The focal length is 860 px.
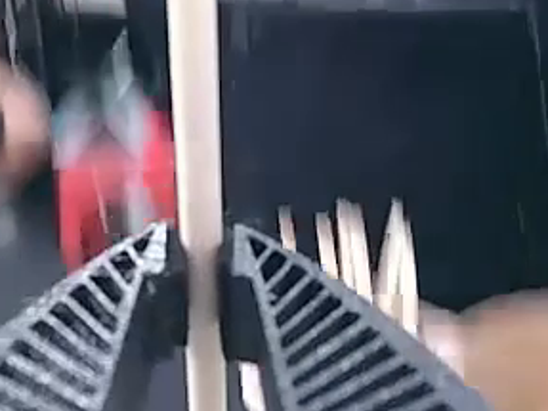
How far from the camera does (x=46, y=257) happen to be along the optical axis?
2.083 ft

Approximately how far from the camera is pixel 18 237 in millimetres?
662

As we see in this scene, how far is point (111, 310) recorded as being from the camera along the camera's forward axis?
111 millimetres

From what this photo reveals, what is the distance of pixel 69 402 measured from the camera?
95mm

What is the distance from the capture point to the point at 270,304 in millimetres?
116

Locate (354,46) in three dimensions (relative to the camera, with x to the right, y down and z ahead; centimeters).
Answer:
(6.1, -12.1, 65.3)

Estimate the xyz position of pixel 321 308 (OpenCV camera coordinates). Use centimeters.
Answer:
(0.6, 1.3, 11.3)

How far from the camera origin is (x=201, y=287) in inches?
5.39

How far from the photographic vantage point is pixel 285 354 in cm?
10.6

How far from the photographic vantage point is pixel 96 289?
115 millimetres

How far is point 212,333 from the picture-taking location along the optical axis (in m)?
0.140
